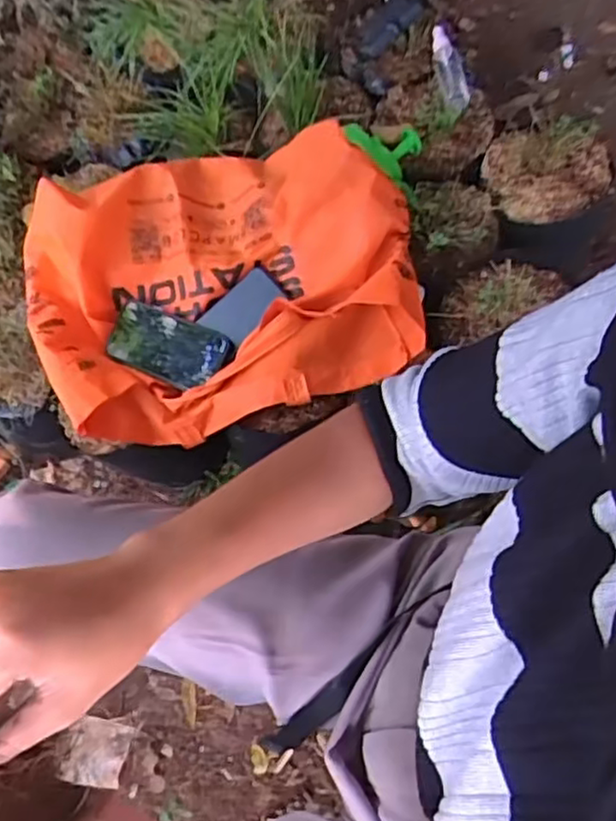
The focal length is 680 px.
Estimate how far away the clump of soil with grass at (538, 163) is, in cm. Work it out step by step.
Edges: (480, 169), (612, 170)
True span ≈ 15.3 cm
Span in pixels = sqrt((612 - 480)^2 + (170 - 169)^2) = 132 px
Depth = focal length * true span / span in pixels = 680 * 15.3 / 132 = 78.8 cm
